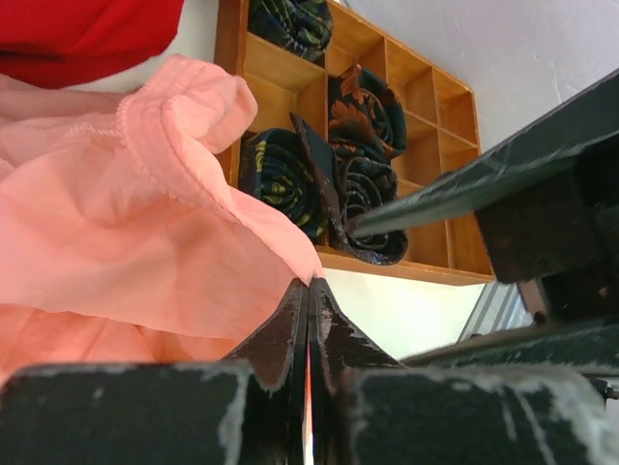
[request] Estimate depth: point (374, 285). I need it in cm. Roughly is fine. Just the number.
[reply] 43
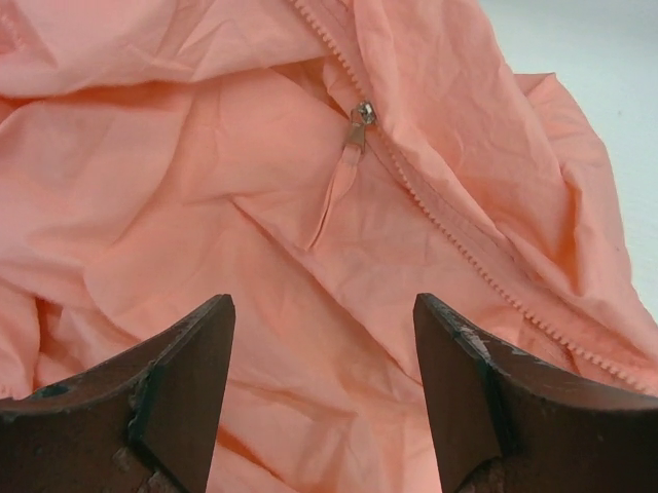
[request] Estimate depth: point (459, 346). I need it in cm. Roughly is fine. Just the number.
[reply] 10
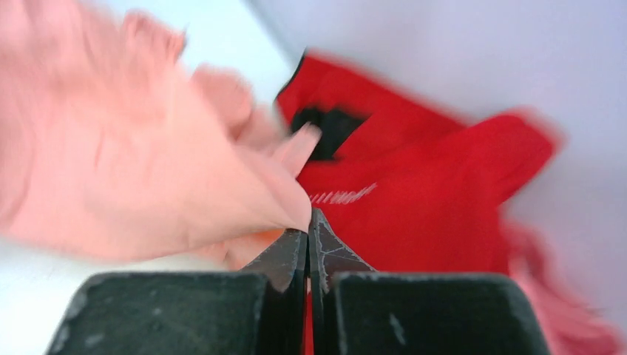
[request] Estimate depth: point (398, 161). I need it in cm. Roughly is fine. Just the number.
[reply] 41
